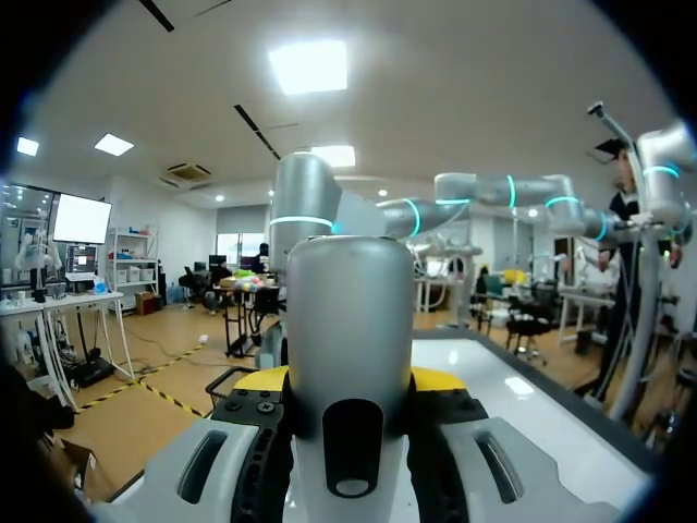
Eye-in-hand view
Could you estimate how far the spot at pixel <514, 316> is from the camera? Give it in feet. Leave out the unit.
6.9
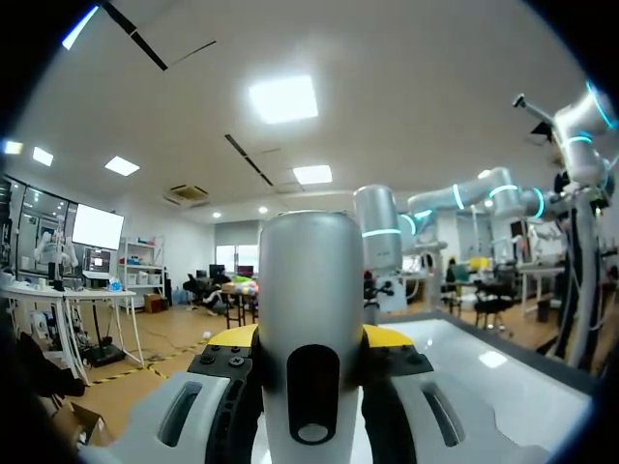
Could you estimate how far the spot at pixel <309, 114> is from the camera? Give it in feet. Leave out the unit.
6.3
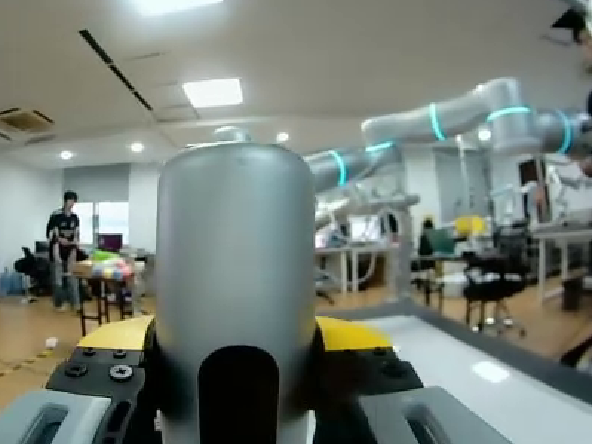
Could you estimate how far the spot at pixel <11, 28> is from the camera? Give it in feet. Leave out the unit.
4.2
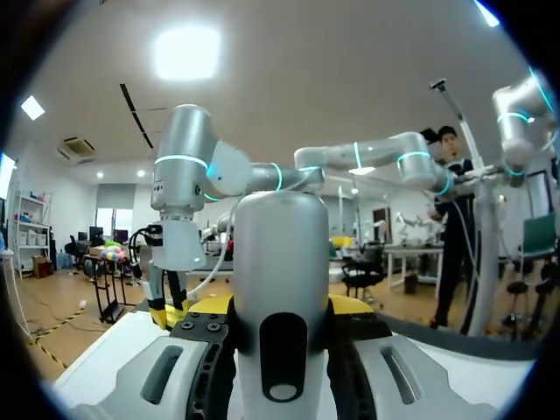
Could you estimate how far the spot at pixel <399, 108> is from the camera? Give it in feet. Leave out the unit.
6.2
